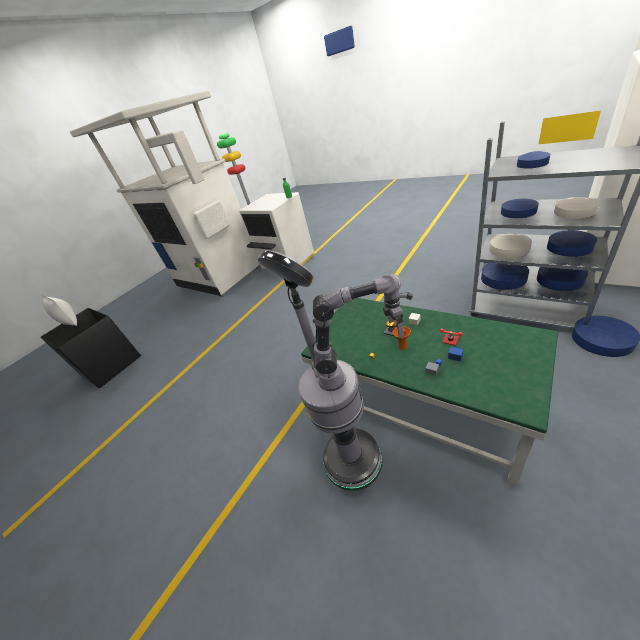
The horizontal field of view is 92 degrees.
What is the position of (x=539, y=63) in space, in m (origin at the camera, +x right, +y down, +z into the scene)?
(3.766, -4.401, 5.252)

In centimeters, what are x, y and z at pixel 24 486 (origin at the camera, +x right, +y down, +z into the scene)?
(-286.8, 161.6, 297.1)

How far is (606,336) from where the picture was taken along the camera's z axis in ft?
8.671

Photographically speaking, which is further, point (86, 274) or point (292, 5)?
point (292, 5)

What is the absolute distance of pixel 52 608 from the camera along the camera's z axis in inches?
83.27

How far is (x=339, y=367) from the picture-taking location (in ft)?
5.530

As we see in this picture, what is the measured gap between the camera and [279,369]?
11.228ft

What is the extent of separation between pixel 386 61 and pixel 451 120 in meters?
1.822

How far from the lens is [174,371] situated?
3814 mm

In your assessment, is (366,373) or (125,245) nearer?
(366,373)

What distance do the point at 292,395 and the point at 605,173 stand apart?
118.95 inches

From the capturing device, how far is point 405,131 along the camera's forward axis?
698.7 centimetres

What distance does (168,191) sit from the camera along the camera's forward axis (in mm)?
3963

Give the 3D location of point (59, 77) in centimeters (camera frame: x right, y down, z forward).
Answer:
(-401.2, -373.5, 471.4)

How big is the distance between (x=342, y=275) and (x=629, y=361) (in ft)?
10.700

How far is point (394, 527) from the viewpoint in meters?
2.030

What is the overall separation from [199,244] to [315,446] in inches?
131.53

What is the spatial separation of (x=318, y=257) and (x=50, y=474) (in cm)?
437.9

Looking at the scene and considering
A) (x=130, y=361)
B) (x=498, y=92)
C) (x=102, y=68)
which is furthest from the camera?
(x=498, y=92)

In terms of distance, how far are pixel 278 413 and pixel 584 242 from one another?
3106 millimetres

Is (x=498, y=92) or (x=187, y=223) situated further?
(x=498, y=92)

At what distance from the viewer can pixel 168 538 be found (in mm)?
2299

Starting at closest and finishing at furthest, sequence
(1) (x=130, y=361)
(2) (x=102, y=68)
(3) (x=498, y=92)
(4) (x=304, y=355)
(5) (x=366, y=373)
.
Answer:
(5) (x=366, y=373) → (4) (x=304, y=355) → (1) (x=130, y=361) → (2) (x=102, y=68) → (3) (x=498, y=92)
